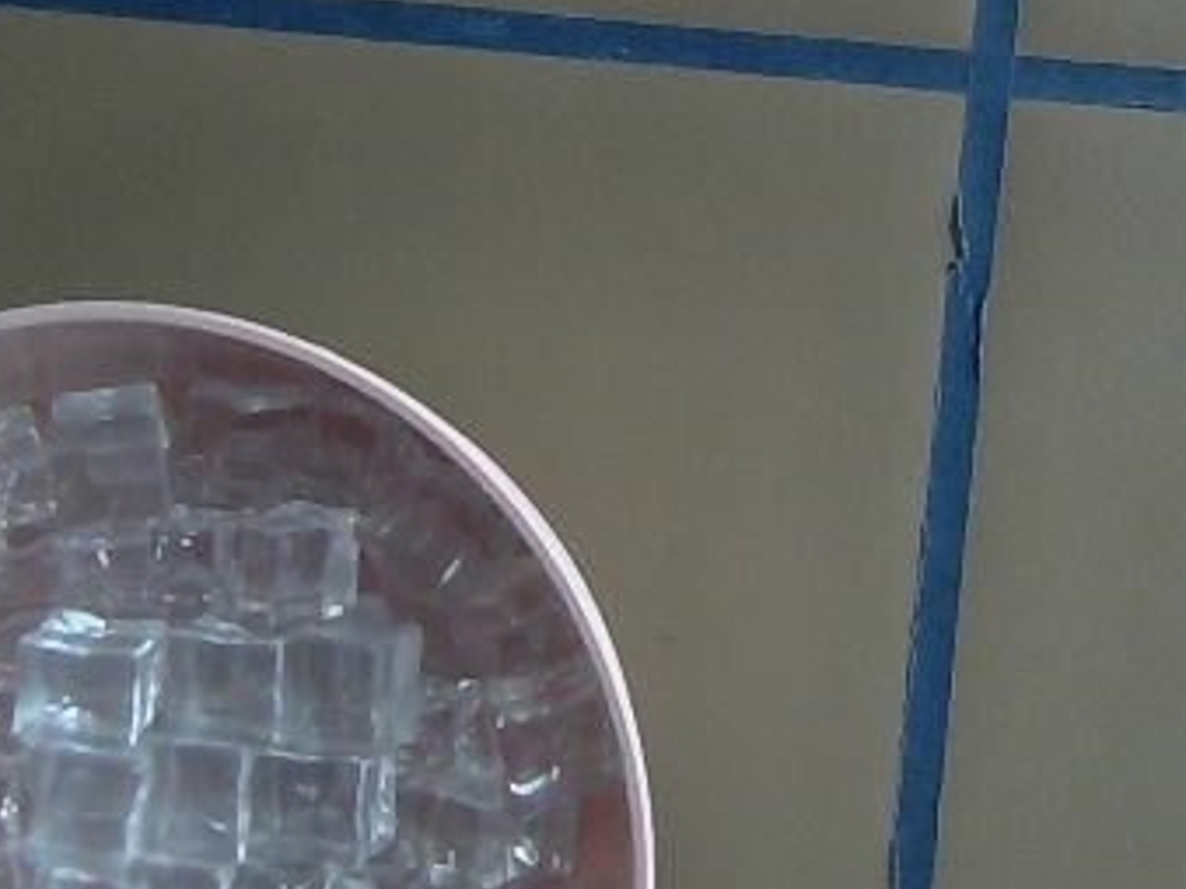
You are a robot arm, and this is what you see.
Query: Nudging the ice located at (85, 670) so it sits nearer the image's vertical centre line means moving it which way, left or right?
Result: Right
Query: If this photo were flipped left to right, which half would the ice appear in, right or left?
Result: Right
